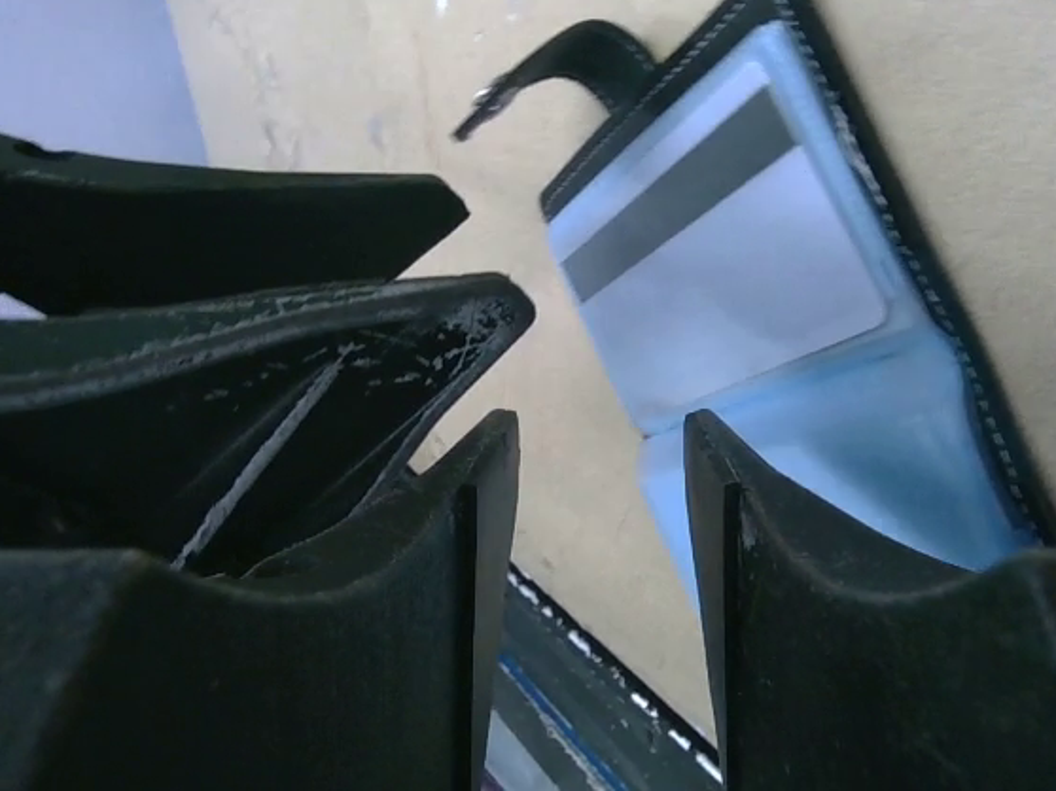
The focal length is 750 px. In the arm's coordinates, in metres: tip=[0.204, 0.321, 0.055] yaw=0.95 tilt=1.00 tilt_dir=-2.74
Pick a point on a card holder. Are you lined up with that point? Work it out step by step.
Card holder: at (756, 279)
Spot straight below the gripper: (723, 377)
Offset right in the image ≈ 0.008 m
Offset up in the image ≈ 0.025 m
Image right, in the arm's axes = (cos(yaw), sin(yaw)) = (cos(0.95), sin(0.95)) = (0.582, 0.813)
Image up, in the arm's axes = (-sin(yaw), cos(yaw)) = (-0.813, 0.582)
Move = offset right × image right + offset up × image up = 0.008 × (0.582, 0.813) + 0.025 × (-0.813, 0.582) = (-0.016, 0.021) m
Goal = tip + move = (0.204, 0.321) + (-0.016, 0.021) = (0.188, 0.342) m
Length of the move = √((-0.016)² + 0.021²) = 0.026 m
Lined up (within 0.02 m)? 0.026 ≥ 0.02, so no
